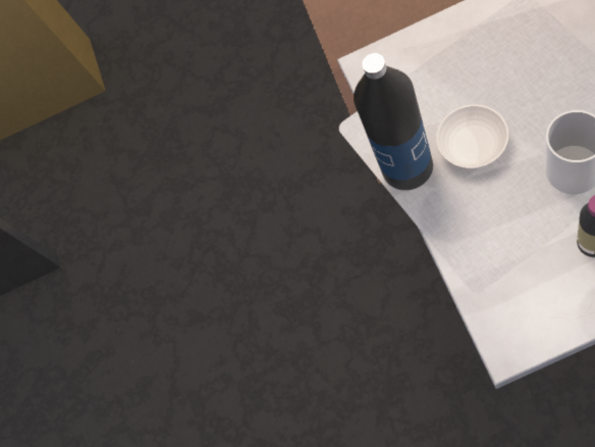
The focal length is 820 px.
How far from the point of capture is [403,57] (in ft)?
4.77

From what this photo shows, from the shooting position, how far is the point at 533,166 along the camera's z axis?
130.8cm

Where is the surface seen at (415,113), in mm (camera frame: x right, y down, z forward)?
(170, -158, 1177)

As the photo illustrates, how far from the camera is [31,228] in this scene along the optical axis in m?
2.52

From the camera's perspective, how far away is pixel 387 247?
219.0 cm

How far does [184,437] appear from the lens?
2.14 meters

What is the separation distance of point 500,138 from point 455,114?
8.5 centimetres

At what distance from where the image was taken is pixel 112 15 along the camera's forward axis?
2.78 m

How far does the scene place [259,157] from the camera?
7.898 ft

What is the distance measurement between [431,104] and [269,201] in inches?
39.32

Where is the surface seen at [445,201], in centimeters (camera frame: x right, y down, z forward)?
(24.2, -3.6, 132.6)

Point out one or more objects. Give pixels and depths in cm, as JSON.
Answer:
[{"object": "mug", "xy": [577, 144], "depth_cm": 129.2}, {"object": "bowl", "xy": [472, 136], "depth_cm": 135.4}]

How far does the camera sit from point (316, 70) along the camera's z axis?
8.115 ft
